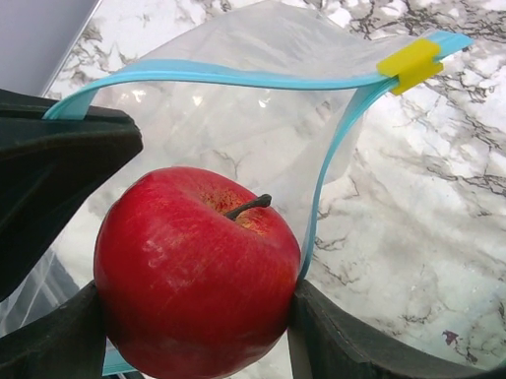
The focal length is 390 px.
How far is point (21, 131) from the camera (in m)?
0.101
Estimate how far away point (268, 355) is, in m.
0.314
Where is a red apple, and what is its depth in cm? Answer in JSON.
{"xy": [195, 280], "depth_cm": 10.9}
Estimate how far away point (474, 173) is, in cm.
26.3
